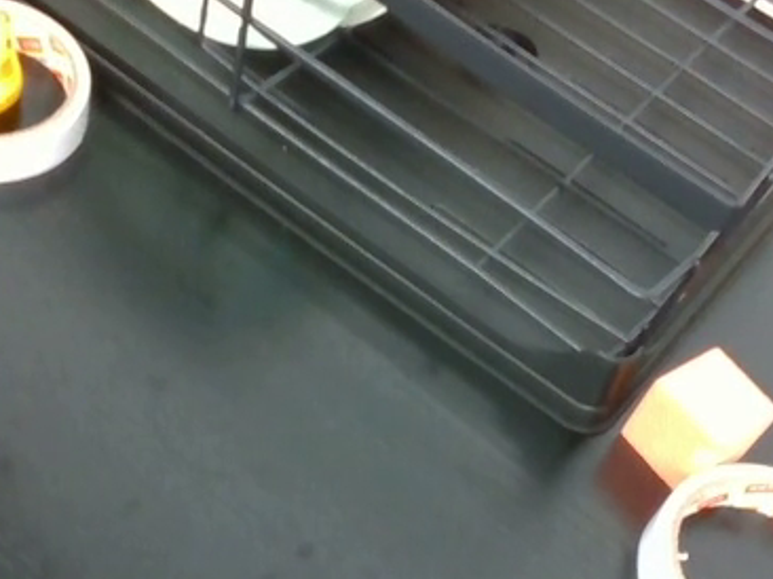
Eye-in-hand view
Operator: If I push the orange block at (704, 413) from its left side, will it move toward the centre or away from the centre of the photo?
Robot: away from the centre
Operator: With x increasing rightward, is the step dx from the rack at (573, 125) to the image centre positive?
Robot: no
Operator: To get the rack at (573, 125) more centred, should the arm rotate the camera a bit right?
Robot: yes
Operator: To make the centring error on the orange block at (704, 413) worse, should the camera be rotated left or right?
Robot: left
